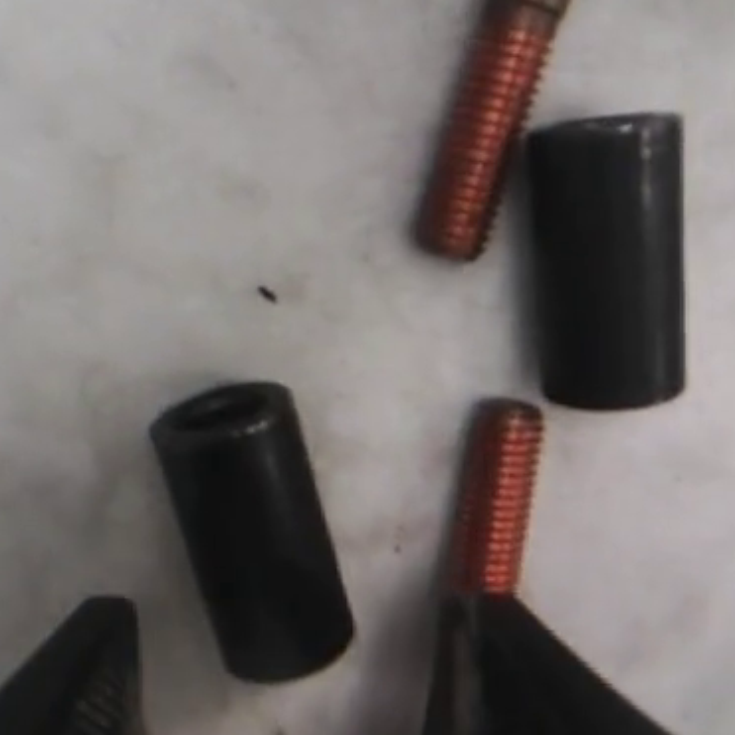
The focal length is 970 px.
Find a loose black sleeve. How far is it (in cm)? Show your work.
Position in the image: (254, 529)
Opposite edges: (212, 390), (303, 677)
Size in pixels = √((303 - 212)² + (677 - 390)²) = 301 px
Physical size ≈ 3.9 cm
Depth = focal length × physical size / size in pixels = 970 × 3.9 / 301 = 12.6 cm
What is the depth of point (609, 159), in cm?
11.4
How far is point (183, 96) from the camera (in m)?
0.115
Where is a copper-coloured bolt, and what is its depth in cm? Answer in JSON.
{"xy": [496, 504], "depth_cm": 13.2}
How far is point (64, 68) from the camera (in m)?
0.112
